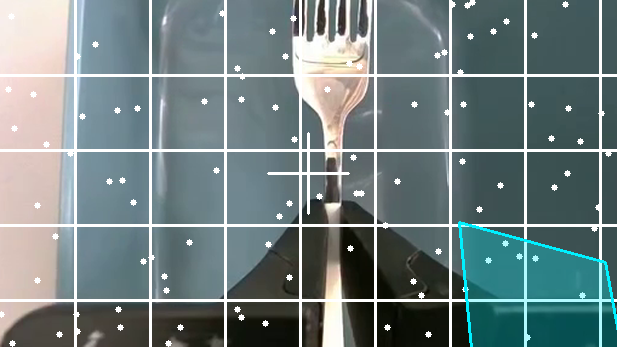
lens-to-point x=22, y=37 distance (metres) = 0.139
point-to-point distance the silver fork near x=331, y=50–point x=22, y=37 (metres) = 0.116
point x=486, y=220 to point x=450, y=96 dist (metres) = 0.055
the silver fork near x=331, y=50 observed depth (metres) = 0.111
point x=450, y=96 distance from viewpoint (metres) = 0.170
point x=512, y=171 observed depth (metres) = 0.143
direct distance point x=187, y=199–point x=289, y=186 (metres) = 0.040
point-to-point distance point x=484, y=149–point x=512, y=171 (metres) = 0.015
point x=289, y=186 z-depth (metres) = 0.161
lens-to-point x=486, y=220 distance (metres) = 0.153
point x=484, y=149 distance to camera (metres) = 0.154
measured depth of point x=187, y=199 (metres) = 0.150
